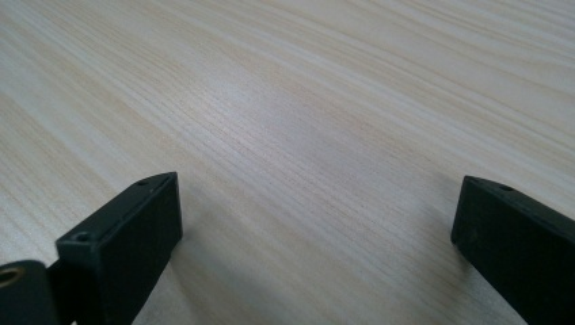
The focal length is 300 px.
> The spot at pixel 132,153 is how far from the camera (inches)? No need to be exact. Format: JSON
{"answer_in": 5}
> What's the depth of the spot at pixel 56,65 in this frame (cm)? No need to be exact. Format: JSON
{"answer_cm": 14}
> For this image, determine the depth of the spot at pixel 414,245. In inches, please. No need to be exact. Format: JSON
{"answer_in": 4}
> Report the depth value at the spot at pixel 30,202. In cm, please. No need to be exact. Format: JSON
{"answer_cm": 11}
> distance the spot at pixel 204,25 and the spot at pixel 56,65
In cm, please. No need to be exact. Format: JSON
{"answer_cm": 7}
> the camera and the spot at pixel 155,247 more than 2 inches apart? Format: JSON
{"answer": true}
